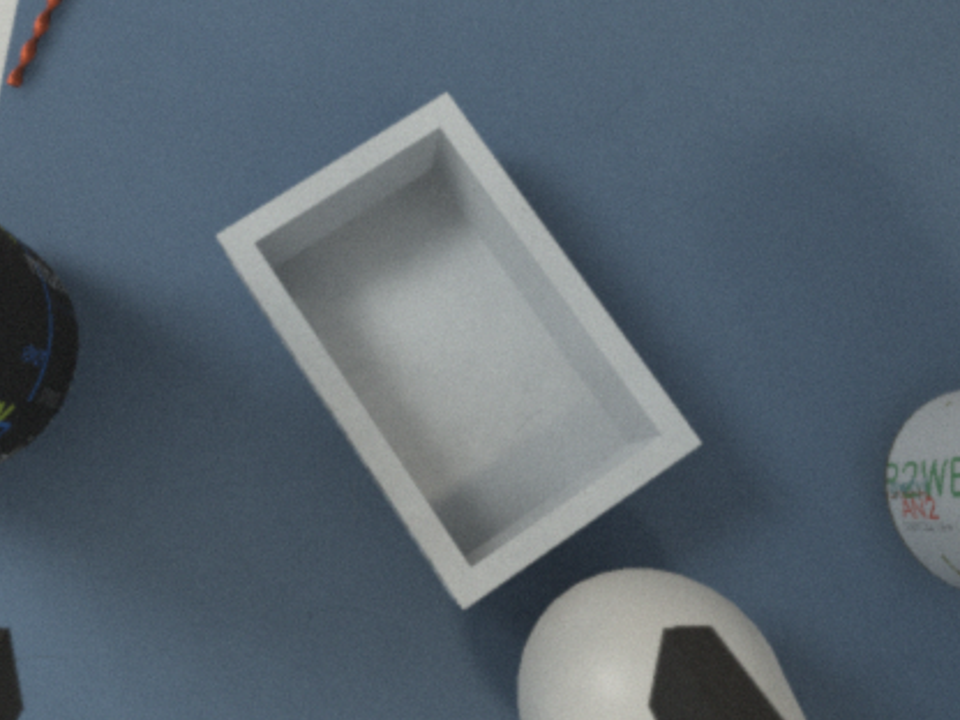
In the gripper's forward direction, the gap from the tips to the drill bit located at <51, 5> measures nineteen centimetres.
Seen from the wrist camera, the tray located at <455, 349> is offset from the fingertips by three centimetres to the right.
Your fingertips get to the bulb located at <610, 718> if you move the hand five centimetres to the right, six centimetres down and five centimetres forward.
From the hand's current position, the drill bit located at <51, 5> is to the left.
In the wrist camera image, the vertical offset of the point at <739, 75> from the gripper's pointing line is five centimetres up.
